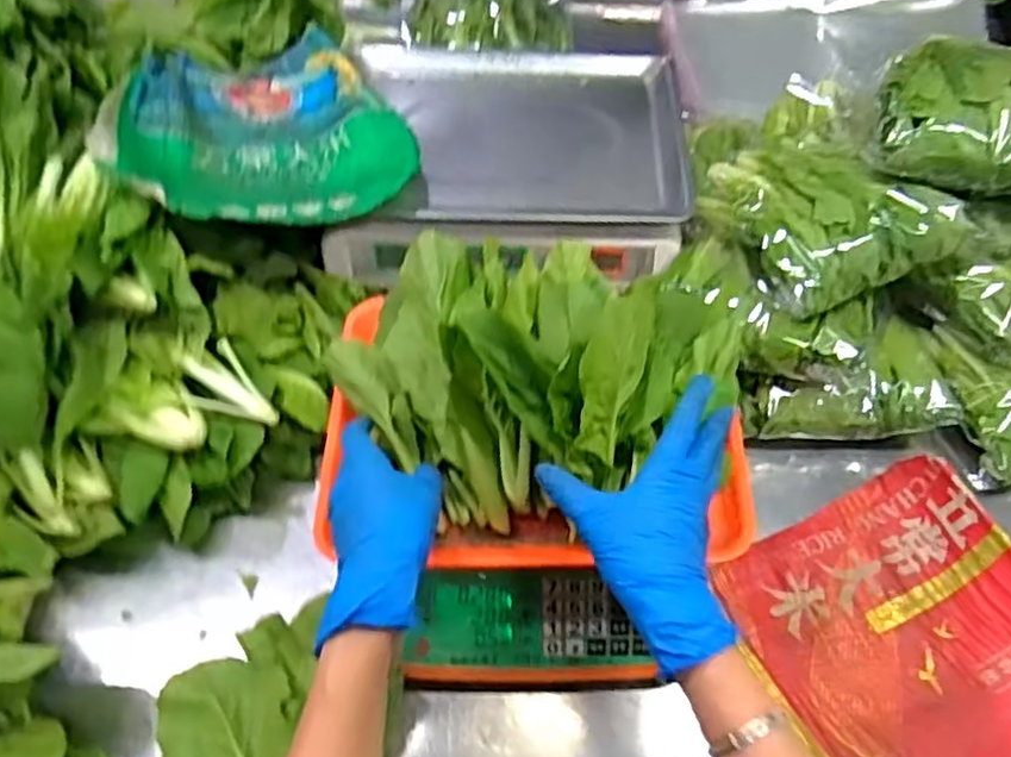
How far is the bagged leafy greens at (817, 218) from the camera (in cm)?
68.3
